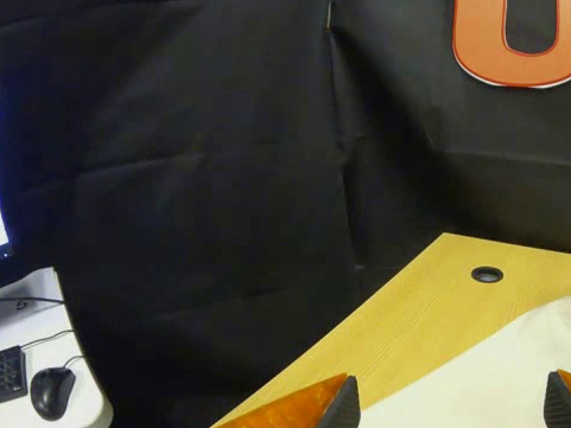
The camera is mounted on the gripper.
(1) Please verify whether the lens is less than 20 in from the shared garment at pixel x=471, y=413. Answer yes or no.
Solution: yes
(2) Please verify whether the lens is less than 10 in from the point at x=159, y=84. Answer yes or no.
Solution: no
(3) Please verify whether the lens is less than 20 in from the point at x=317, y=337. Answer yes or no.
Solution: no
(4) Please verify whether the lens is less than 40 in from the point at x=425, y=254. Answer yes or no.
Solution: yes
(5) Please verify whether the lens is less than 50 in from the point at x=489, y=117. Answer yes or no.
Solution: yes
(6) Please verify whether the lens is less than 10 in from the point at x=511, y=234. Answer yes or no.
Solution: no
